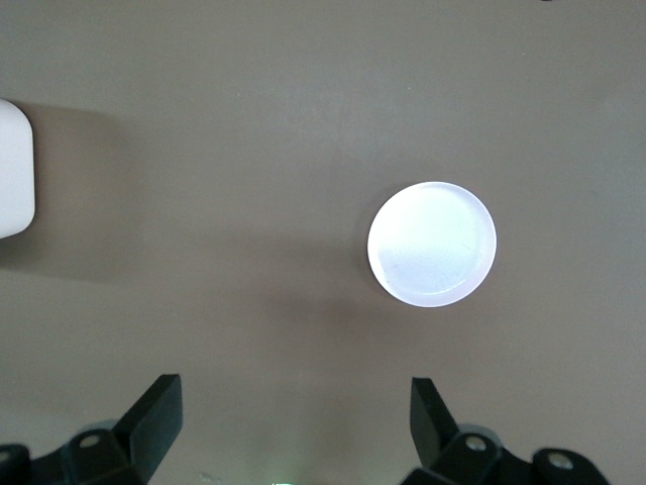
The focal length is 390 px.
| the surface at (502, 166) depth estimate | 56.0 cm. |
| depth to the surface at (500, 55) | 53.3 cm. |
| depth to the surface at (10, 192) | 51.3 cm. |
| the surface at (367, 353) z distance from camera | 61.8 cm. |
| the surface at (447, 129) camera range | 55.3 cm. |
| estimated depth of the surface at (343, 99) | 54.9 cm. |
